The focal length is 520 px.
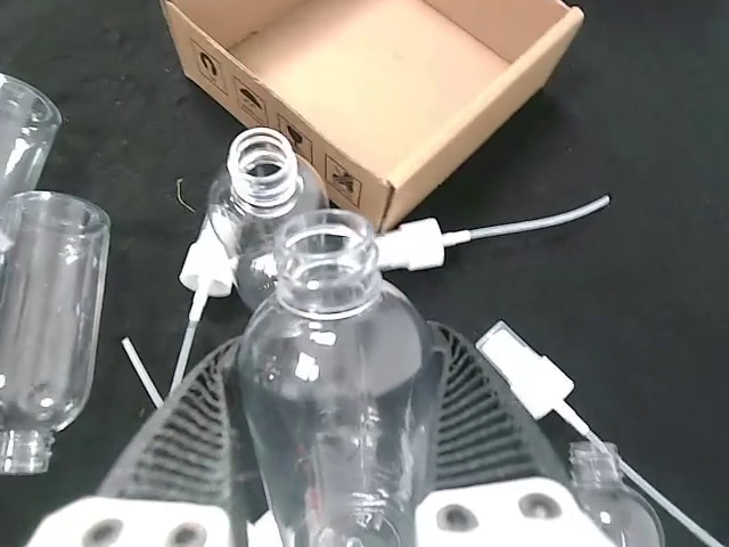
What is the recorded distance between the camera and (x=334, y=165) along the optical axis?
0.782ft

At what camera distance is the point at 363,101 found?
290 millimetres

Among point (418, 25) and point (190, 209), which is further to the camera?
point (418, 25)

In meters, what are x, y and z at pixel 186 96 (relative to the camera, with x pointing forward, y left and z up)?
(0.288, 0.095, 0.095)

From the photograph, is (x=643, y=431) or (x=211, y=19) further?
(x=211, y=19)

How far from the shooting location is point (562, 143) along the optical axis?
295mm

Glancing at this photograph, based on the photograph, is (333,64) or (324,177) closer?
(324,177)

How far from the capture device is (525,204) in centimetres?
27.8

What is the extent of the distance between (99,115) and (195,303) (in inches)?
4.90

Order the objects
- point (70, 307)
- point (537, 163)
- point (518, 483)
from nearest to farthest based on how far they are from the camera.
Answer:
point (518, 483) → point (70, 307) → point (537, 163)

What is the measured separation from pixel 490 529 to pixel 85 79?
0.304m

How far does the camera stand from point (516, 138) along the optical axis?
0.294 metres

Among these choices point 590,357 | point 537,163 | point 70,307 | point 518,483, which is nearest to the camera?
point 518,483

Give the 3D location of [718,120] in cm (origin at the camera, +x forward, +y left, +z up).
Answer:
(31.1, -21.6, 8.8)

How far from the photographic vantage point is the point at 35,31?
0.968 feet

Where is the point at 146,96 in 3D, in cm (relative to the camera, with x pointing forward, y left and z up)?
(28.4, 11.6, 9.3)

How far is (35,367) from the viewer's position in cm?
20.3

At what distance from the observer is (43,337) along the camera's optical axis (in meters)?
0.208

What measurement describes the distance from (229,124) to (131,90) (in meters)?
0.057

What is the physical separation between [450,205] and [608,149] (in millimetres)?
102

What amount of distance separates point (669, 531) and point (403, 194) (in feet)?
0.610

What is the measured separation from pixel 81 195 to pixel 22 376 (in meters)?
0.097

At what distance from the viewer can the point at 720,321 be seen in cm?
26.2
